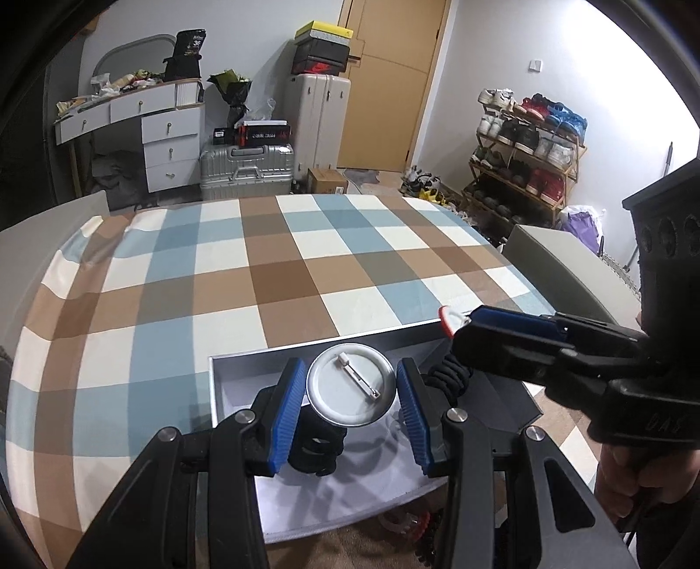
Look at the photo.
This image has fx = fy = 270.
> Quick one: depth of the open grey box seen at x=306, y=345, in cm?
14.6
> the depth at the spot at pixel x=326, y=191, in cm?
133.0
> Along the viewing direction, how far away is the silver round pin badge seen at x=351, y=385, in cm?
12.0
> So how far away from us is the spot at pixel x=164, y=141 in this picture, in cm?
99.7
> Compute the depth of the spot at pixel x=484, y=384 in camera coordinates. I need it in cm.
17.8
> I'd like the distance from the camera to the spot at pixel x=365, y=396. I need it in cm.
11.7
